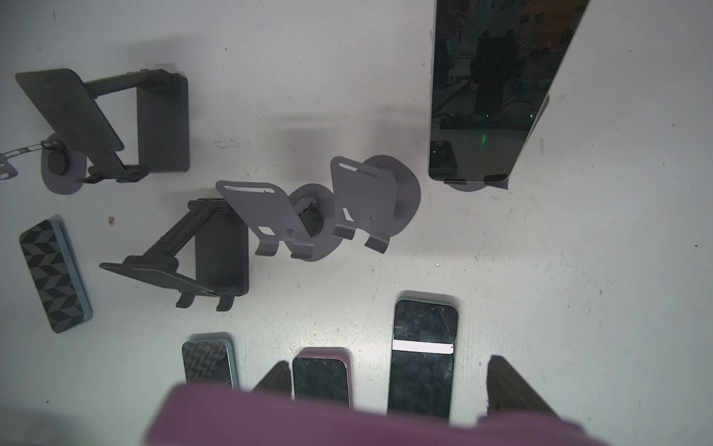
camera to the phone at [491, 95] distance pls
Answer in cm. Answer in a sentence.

The estimated depth of the phone at [491, 95] from the camera is 14.5 cm.

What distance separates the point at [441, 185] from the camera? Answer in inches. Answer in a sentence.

The depth of the point at [441, 185] is 10.7 in.

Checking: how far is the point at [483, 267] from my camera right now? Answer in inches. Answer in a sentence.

In camera coordinates, the point at [483, 267] has a depth of 10.2 in.

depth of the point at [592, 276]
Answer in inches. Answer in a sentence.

The distance from the camera to the point at [592, 276] is 9.1 in.

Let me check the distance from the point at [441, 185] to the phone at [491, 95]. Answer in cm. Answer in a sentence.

distance from the point at [441, 185] to the phone at [491, 95] is roughly 13.1 cm

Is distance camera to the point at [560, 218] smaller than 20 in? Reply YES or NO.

YES.

